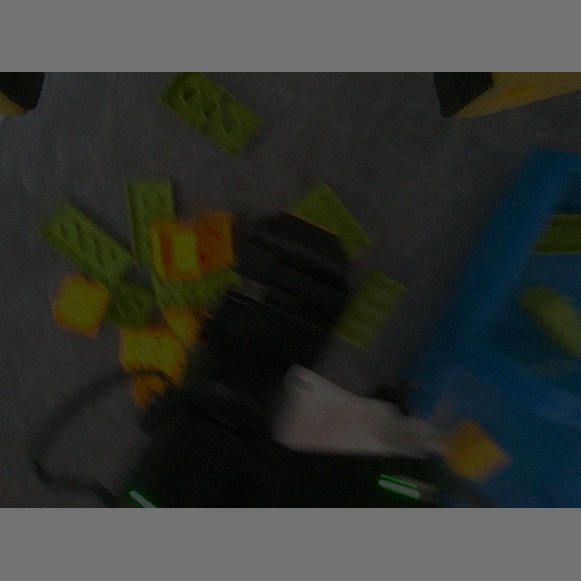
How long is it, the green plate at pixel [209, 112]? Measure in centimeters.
~6.3 cm.

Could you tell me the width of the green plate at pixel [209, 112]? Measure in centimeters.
~3.1 cm.

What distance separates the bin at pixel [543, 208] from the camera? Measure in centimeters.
~31.1 cm.

